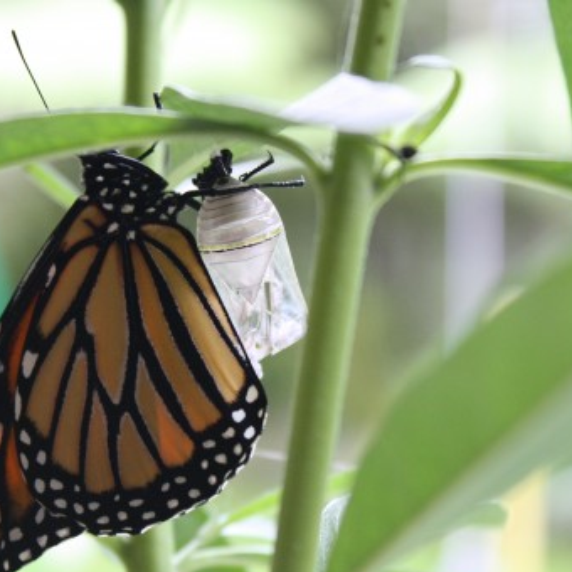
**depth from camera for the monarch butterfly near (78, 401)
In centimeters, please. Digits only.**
25.7

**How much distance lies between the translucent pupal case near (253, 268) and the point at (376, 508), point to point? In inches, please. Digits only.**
2.4

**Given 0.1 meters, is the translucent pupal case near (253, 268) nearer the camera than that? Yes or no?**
no

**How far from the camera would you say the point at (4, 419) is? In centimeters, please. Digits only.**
25.3

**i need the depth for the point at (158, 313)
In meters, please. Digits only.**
0.247

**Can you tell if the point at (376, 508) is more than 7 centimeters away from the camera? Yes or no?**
yes

